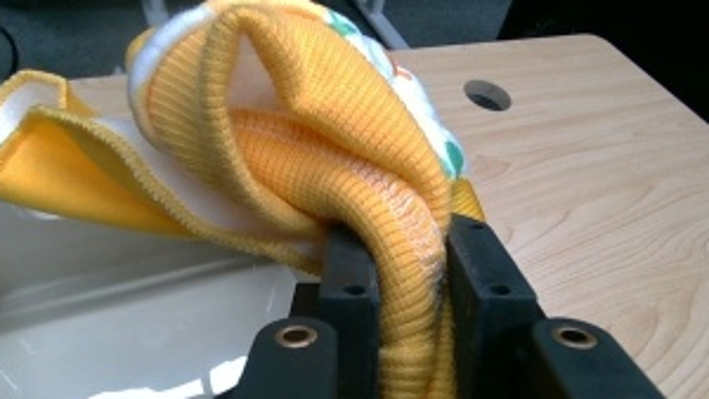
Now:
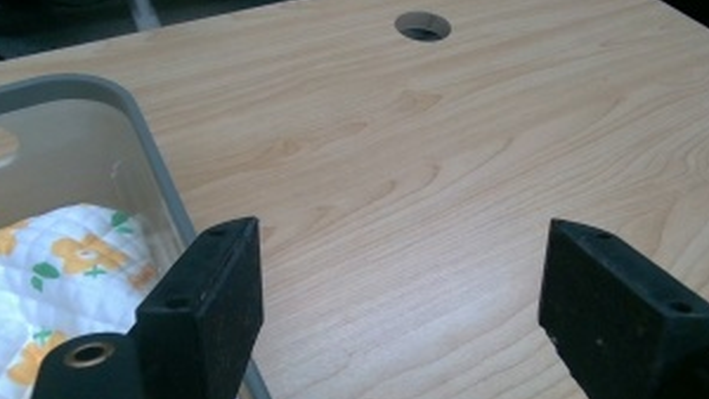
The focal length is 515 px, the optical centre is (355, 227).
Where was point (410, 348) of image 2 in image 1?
hidden
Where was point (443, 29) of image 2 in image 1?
[503, 100]
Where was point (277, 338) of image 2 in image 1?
hidden
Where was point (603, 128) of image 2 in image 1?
[640, 211]
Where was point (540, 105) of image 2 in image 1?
[589, 183]
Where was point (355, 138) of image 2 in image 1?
hidden
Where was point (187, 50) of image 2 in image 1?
hidden
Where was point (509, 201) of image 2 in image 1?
[571, 268]
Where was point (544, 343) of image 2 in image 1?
hidden
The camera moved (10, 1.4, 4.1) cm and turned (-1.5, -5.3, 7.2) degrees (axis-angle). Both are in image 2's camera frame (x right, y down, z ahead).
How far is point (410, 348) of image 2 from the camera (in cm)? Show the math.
Same point in image 1: hidden, so can't triangulate
Depth by eye ~ 25.7 cm
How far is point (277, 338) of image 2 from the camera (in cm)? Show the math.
Same point in image 1: hidden, so can't triangulate
Depth by eye ~ 25.6 cm
